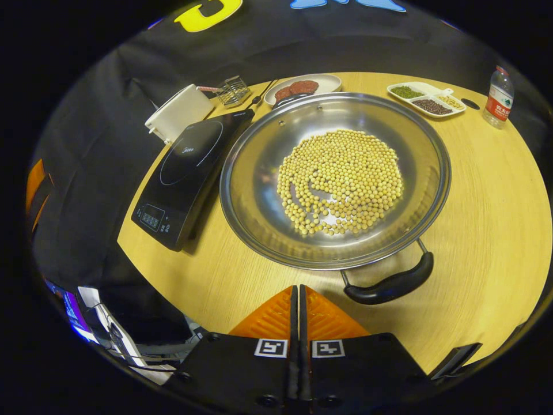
Input: What's the range from the camera to the pot at <264, 173>? I need it in m. Leave out the unit.
Output: 0.263
Input: Measure the spot at pixel <277, 202> to the spot at pixel <181, 96>, straight line. I need it in m. Leave out the unit.
Output: 0.559
Input: Please report the distance between the lens and the induction cooktop at <184, 173>. I need it in m. Leave out the unit.
Output: 0.337
Input: Less than 0.3m between the lens and the spot at pixel <415, 148>? Return a boolean.
Output: True
Input: At what distance from the camera does the spot at pixel <181, 96> appear? I need it in m. Leave out the unit.
Output: 0.447
